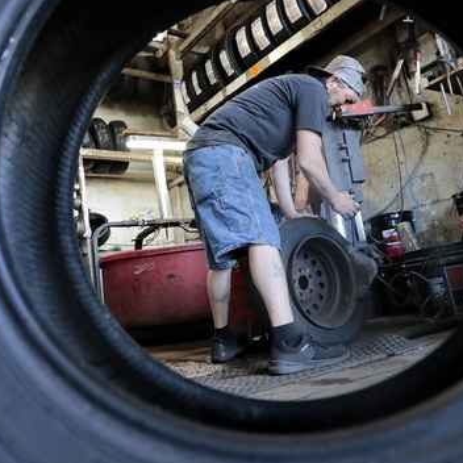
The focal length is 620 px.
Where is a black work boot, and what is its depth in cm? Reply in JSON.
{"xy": [304, 355], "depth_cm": 240.7}
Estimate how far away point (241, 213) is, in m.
2.52
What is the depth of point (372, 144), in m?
4.77
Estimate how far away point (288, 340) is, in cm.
241.4
